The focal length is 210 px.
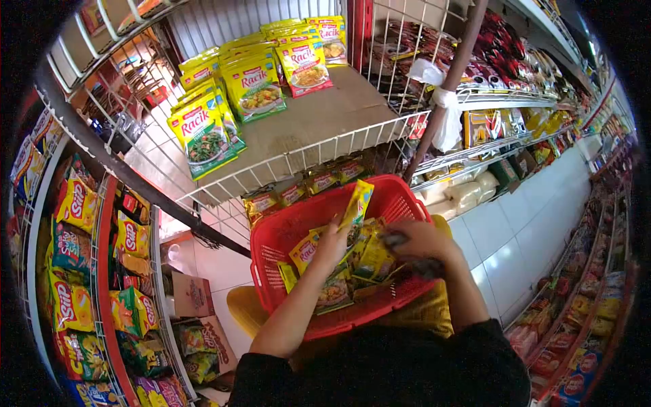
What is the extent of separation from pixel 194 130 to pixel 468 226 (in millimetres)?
1329

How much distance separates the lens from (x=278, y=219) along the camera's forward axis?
490 mm

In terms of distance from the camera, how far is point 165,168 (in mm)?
1540

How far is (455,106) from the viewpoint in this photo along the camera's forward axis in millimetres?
275

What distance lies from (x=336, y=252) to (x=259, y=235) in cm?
19.6

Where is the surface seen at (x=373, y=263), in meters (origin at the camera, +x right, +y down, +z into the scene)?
(0.126, 0.143, 0.553)

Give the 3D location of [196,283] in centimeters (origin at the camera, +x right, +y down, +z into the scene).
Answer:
(-68.6, 38.1, 89.5)

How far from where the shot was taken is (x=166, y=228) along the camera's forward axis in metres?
1.251

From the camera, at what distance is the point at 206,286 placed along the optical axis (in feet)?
3.208

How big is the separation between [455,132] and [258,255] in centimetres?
47.9

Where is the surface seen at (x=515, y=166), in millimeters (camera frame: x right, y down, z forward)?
(1086, -257, 813)

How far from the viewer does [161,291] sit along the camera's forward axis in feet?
2.016

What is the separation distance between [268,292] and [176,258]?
0.907 metres

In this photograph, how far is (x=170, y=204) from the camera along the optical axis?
0.258 metres

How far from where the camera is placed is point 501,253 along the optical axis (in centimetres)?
95.7

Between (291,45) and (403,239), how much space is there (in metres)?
0.494

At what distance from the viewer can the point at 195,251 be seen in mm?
1125
